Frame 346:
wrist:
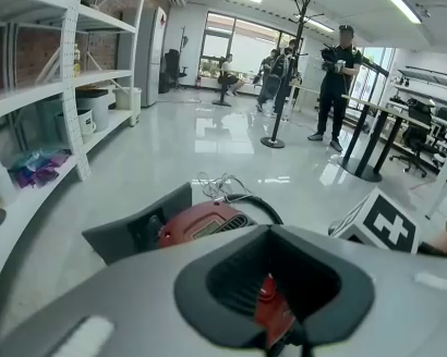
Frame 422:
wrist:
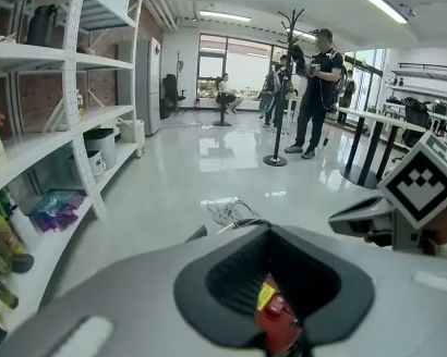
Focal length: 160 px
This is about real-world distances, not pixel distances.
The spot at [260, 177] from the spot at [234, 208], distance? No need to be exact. 0.5 m
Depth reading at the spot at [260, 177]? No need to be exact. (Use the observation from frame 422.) 1.6 m
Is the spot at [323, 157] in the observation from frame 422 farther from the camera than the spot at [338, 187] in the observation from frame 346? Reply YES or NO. YES
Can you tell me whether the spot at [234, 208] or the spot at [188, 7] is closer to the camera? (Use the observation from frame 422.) the spot at [234, 208]
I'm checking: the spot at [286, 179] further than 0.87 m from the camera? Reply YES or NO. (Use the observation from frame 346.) YES
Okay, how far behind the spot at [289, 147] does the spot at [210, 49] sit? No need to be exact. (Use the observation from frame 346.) 2.1 m
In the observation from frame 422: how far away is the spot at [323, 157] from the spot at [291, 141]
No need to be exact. 0.7 m
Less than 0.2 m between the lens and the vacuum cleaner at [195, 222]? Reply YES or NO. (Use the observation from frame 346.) NO
